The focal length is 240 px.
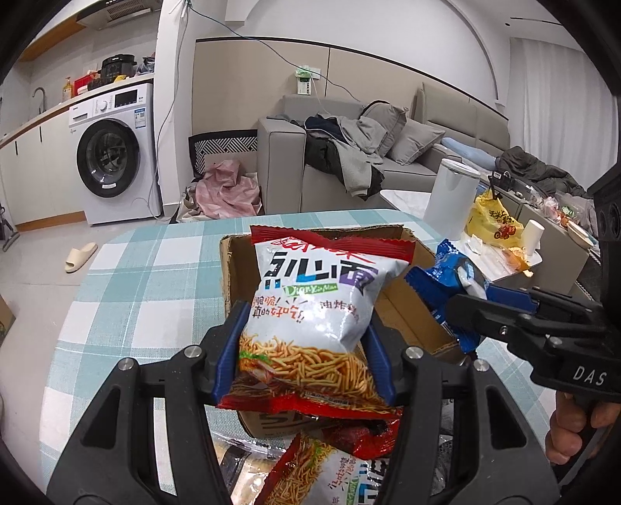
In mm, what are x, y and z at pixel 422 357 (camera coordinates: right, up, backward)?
(42, -40, -69)

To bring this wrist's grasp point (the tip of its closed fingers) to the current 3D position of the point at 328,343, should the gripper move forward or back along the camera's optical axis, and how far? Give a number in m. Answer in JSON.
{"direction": "back", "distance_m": 0.051}

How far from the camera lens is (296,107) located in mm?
2026

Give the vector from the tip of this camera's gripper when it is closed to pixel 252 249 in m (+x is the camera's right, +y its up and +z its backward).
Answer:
(-0.060, 0.027, -0.143)

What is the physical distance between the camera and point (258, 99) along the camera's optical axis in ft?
6.589

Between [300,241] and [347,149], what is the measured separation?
168.0cm

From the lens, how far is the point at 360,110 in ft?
6.969

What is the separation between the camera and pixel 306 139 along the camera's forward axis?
1527 millimetres

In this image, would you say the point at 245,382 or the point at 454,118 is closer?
the point at 245,382

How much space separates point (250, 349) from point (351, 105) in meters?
2.507

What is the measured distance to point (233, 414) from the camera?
20.4 centimetres

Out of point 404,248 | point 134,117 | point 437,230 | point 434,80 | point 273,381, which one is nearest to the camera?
point 273,381

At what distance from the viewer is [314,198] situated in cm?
172.9

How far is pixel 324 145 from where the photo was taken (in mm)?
1529

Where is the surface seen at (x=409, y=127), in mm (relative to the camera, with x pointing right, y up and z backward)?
(983, 1087, -1891)

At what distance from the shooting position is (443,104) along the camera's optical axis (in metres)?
2.250

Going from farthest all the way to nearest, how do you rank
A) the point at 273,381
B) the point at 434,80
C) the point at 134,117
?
the point at 434,80, the point at 134,117, the point at 273,381

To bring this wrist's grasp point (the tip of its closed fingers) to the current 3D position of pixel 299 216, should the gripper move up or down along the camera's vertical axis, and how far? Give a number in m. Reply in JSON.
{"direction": "up", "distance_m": 0.103}

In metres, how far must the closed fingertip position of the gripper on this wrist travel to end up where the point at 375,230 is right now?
0.210

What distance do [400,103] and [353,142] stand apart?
1.239 meters

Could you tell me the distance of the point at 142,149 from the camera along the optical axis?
1.330 metres

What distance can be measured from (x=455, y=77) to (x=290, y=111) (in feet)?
7.901

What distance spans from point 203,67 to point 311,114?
1192 mm

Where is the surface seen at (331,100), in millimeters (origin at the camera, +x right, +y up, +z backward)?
(269, 1396, -2034)

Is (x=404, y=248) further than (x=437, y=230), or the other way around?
(x=437, y=230)

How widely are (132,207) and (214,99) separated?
126.8 cm

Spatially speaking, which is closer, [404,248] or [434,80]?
[404,248]
